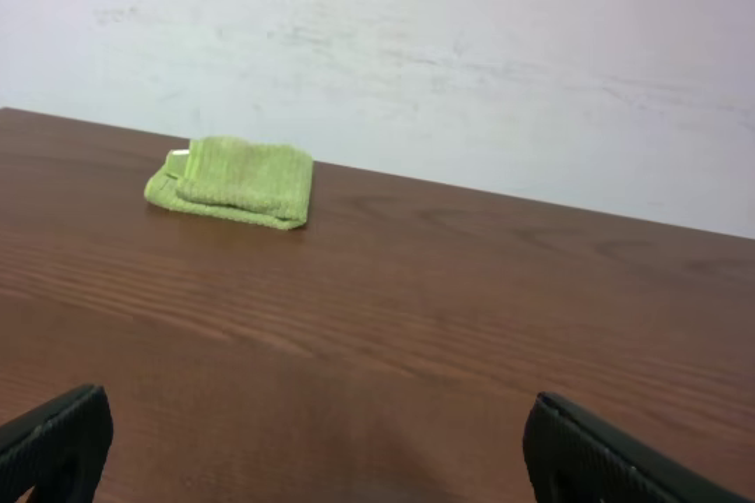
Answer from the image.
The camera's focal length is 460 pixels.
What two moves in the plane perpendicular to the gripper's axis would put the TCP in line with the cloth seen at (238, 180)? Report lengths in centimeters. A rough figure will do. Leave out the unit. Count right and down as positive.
(-8, 7)

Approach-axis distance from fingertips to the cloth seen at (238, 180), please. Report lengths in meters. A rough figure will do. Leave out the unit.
0.39

